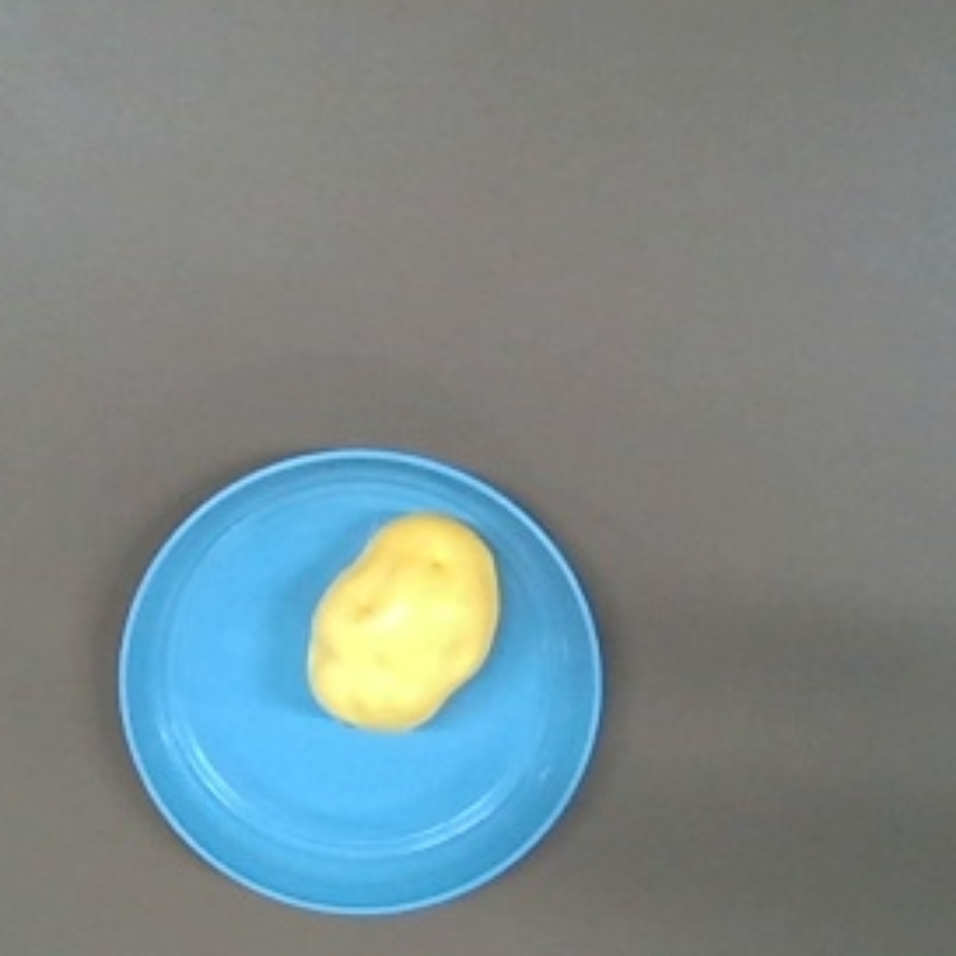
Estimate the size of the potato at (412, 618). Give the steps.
True size ≈ 9.1 cm
Edge pixels: (332, 712), (481, 539)
Size in the image = √((481 - 332)² + (712 - 539)²) = 228 px
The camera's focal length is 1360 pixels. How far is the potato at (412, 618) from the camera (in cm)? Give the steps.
Distance = focal length × true size / size in the image = 1360 × 9.1 / 228 = 54.3 cm
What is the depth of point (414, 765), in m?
0.577
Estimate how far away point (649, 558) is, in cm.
56.8
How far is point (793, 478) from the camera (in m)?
0.560
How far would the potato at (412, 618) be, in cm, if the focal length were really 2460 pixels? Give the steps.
Distance = focal length × true size / size in the image = 2460 × 9.1 / 228 = 98.2 cm
